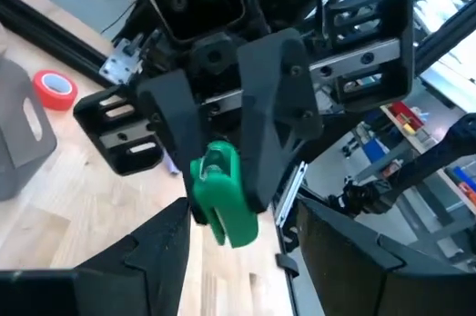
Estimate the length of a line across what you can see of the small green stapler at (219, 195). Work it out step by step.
Actual span ≈ 1.8 cm
Edges: (191, 204), (242, 189)
Span in pixels = √((242 - 191)² + (204 - 189)²) = 53 px
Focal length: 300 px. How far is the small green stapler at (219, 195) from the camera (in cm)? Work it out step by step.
Distance = focal length · actual span / span in pixels = 300 · 1.8 / 53 = 10.2 cm
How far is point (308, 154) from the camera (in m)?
0.654
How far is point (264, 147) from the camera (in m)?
0.108
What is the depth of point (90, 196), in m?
0.377
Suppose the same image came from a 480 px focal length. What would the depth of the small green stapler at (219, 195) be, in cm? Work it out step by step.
Distance = focal length · actual span / span in pixels = 480 · 1.8 / 53 = 16.3 cm
